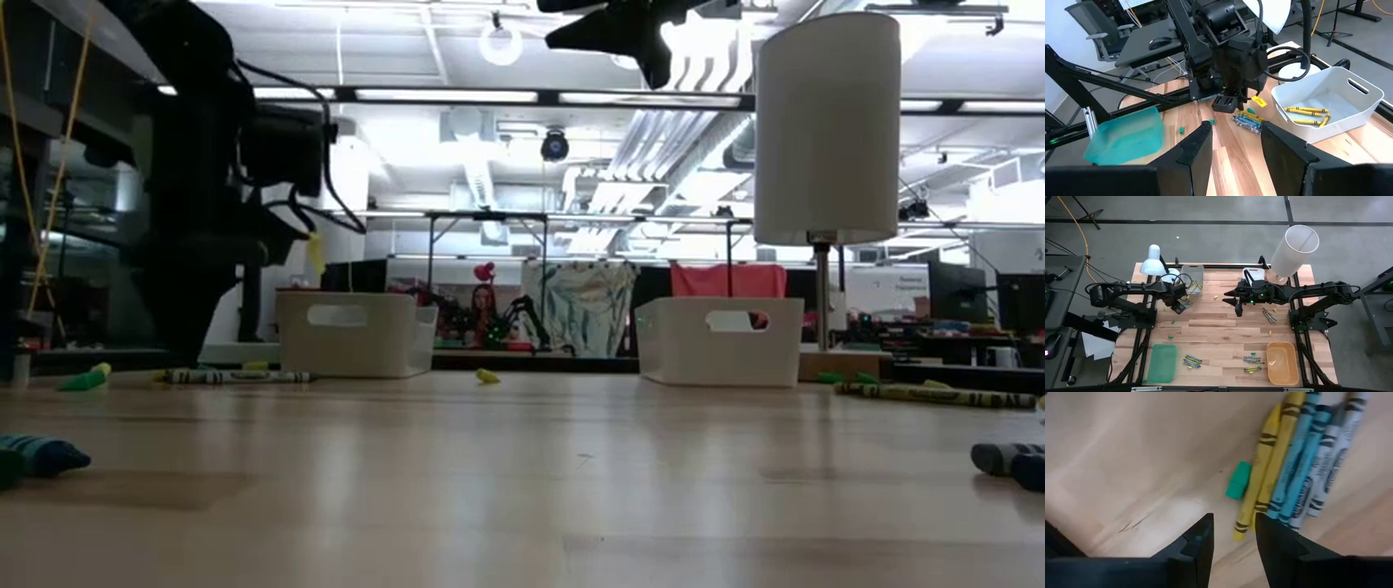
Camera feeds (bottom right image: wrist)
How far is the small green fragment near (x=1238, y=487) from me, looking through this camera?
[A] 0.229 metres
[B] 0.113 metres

[B] 0.113 metres

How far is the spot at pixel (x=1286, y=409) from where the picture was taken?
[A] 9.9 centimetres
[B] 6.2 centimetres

[A] 9.9 centimetres

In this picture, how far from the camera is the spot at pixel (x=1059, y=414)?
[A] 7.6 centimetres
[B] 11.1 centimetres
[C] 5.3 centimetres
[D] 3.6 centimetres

[B] 11.1 centimetres

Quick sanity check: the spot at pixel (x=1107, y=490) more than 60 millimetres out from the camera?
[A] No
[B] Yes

[B] Yes

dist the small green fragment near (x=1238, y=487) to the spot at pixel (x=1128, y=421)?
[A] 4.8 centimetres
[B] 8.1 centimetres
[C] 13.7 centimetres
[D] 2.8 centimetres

[B] 8.1 centimetres

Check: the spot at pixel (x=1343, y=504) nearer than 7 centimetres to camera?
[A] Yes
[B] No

[B] No

